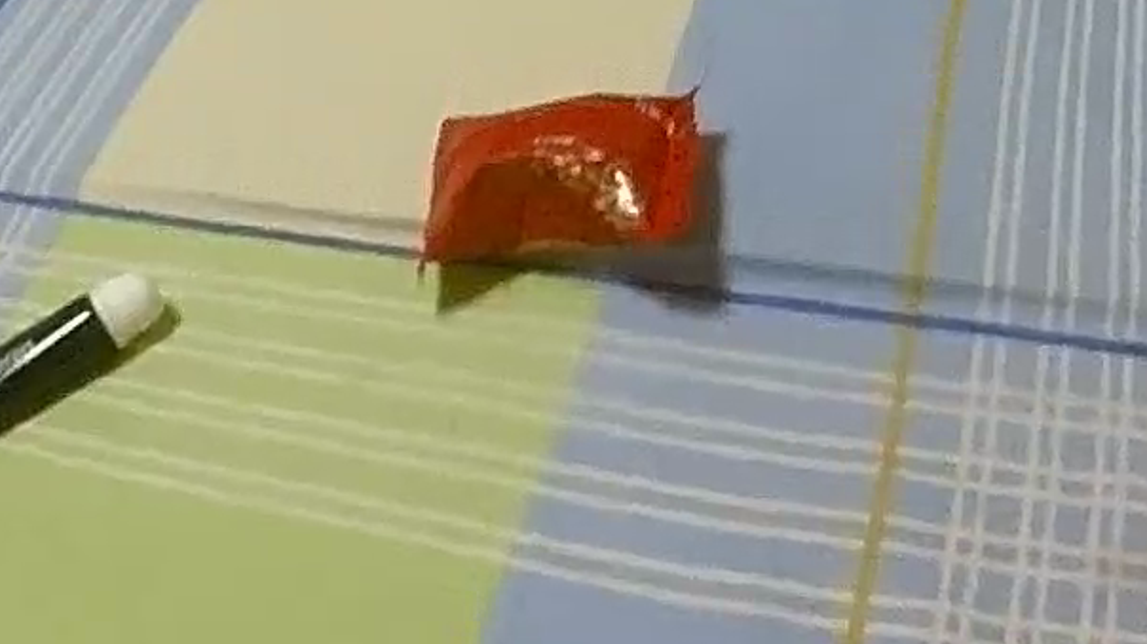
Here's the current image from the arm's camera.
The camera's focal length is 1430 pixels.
Question: Figure out the length of the red snack packet at column 564, row 200.
A) 8.7 cm B) 6.0 cm
Answer: B

Question: What's the grasp width for the red snack packet at column 564, row 200?
A) 24.8 cm B) 3.3 cm C) 6.5 cm D) 12.6 cm
Answer: B

Question: Camera distance of the white cap at column 126, row 306?
A) 15.1 cm B) 33.1 cm C) 22.3 cm D) 49.0 cm
Answer: B

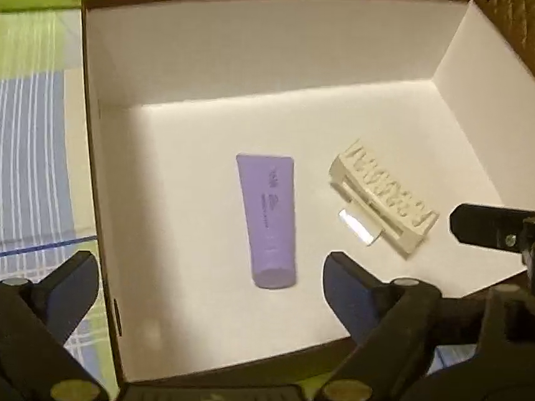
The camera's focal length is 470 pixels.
Question: What's the grasp width for the purple tube at column 266, row 220?
A) 1.6 cm B) 3.4 cm C) 5.0 cm D) 2.3 cm
Answer: B

Question: Camera distance of the purple tube at column 266, row 220?
A) 31.0 cm B) 52.9 cm C) 18.2 cm
Answer: A

